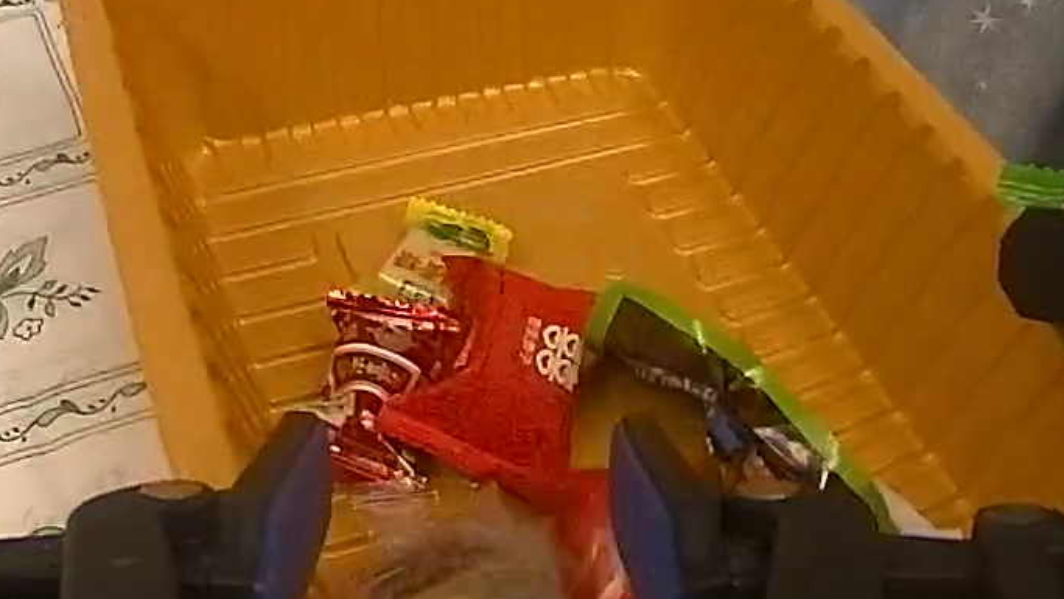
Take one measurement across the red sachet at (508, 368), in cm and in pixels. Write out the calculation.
True span: about 5.1 cm
Endpoints: (465, 473), (543, 283)
Span in the image = sqrt((543 - 465)^2 + (473 - 283)^2) = 205 px
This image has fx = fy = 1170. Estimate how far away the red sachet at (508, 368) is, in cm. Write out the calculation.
Distance = focal length * true span / span in the image = 1170 * 5.1 / 205 = 29.1 cm
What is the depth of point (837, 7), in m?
0.325
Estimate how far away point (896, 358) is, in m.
0.300
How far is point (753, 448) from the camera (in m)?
0.259
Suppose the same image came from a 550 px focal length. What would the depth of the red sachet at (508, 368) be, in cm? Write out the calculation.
Distance = focal length * true span / span in the image = 550 * 5.1 / 205 = 13.7 cm
